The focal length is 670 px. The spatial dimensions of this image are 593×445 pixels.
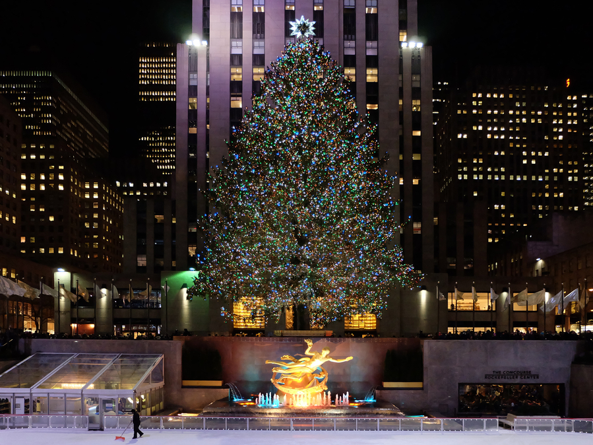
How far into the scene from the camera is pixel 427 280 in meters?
64.6

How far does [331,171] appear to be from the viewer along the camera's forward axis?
134 feet

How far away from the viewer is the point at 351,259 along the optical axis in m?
40.1

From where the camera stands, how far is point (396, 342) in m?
39.5

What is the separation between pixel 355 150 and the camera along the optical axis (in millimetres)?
42482

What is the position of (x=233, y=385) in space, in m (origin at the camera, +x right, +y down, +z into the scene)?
(-3.67, 9.43, 38.90)

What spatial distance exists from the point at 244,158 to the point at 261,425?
21.9 meters

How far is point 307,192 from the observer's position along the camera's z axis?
1602 inches

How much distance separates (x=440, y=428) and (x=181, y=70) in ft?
177

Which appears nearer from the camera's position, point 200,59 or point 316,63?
point 316,63

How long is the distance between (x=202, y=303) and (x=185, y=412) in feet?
95.1

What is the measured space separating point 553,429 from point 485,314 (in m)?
49.7

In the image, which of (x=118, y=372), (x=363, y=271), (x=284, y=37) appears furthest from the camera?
(x=284, y=37)

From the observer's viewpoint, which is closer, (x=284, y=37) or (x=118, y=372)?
(x=118, y=372)

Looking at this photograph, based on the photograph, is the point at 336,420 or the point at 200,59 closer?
the point at 336,420

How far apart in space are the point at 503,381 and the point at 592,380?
4.72 meters

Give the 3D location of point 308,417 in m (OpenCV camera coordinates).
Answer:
(0.48, 7.81, 26.81)

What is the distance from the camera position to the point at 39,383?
111 feet

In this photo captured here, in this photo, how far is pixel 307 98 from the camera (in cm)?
4253

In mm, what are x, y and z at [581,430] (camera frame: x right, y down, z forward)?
(10953, 7999, 25581)

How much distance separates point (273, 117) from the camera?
140 feet

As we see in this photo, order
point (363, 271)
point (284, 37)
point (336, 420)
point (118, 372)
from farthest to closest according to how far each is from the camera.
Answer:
point (284, 37) → point (363, 271) → point (118, 372) → point (336, 420)

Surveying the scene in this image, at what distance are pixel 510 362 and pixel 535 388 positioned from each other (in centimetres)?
206
